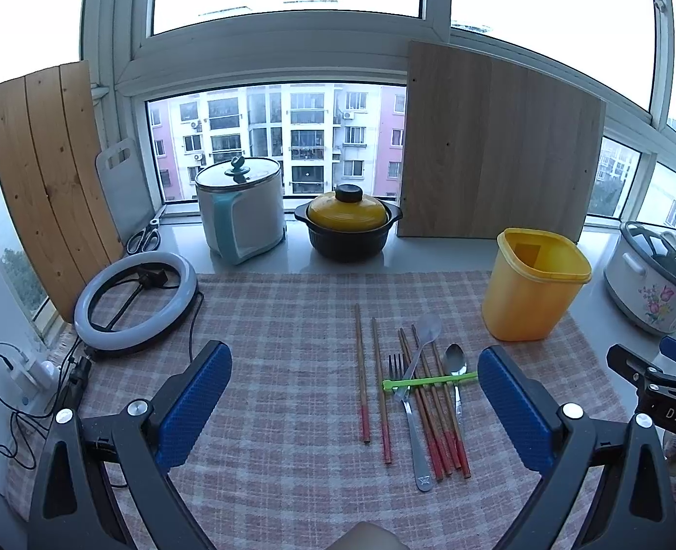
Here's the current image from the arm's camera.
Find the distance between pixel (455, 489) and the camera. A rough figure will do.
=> 240 mm
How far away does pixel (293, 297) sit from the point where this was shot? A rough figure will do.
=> 478 mm
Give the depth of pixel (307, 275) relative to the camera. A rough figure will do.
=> 521 mm
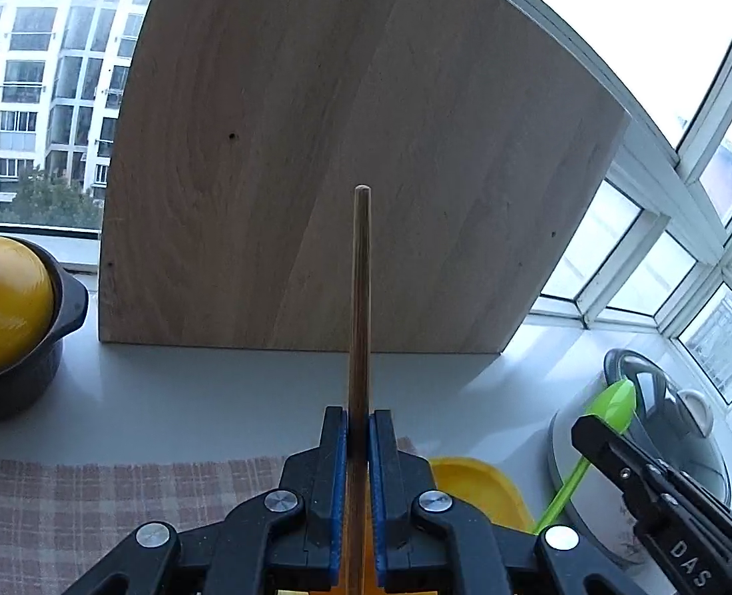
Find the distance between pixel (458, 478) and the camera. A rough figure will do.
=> 225 mm
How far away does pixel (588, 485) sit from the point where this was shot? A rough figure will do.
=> 363 mm
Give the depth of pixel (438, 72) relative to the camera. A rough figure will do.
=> 313 mm
